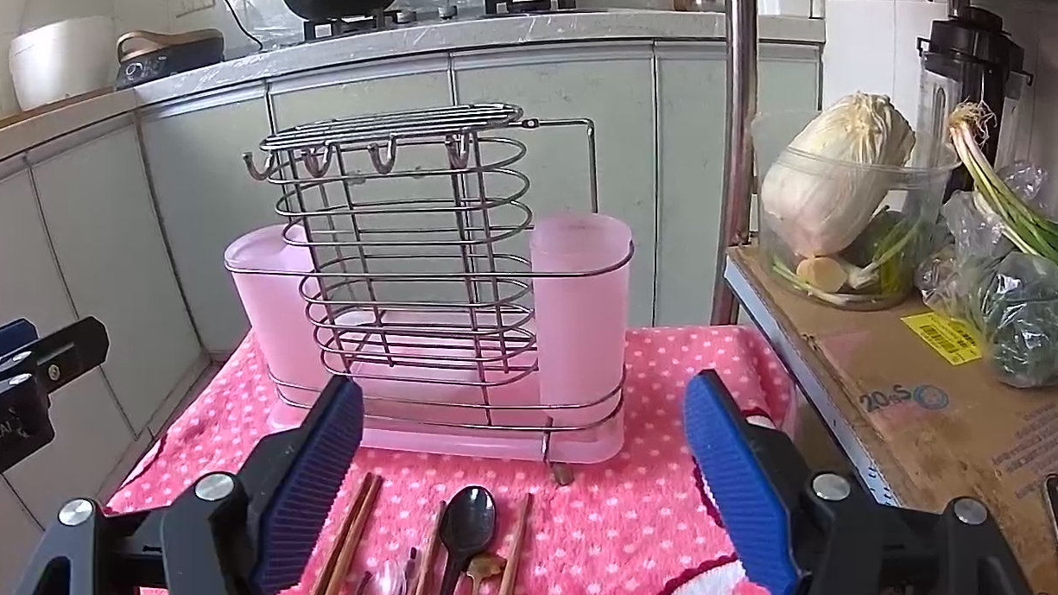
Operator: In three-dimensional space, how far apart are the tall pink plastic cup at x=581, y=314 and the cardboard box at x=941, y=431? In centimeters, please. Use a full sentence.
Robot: The tall pink plastic cup at x=581, y=314 and the cardboard box at x=941, y=431 sit about 28.0 centimeters from each other.
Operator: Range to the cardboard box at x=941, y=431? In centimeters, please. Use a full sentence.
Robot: From where the picture was taken, the cardboard box at x=941, y=431 is about 27.2 centimeters away.
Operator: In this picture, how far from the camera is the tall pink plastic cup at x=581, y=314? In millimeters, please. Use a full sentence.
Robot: The camera is separated from the tall pink plastic cup at x=581, y=314 by 298 millimeters.
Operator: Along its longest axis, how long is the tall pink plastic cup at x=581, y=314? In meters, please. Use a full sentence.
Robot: The overall length of the tall pink plastic cup at x=581, y=314 works out to 0.135 meters.
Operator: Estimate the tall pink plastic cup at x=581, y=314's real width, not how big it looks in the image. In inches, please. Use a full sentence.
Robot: The width of the tall pink plastic cup at x=581, y=314 is 2.1 inches.
